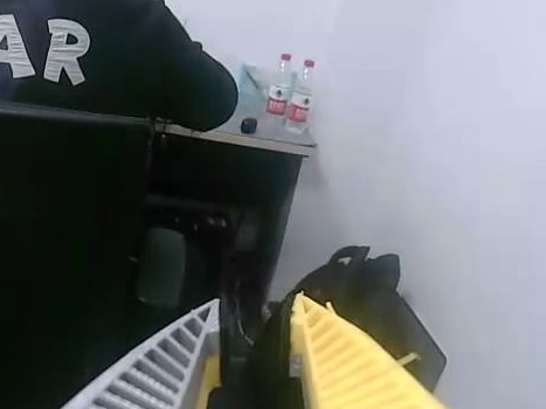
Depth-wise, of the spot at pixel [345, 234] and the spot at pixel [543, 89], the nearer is the spot at pixel [543, 89].
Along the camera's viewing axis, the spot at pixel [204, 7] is 171 centimeters out.
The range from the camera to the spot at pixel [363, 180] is 152 centimeters.
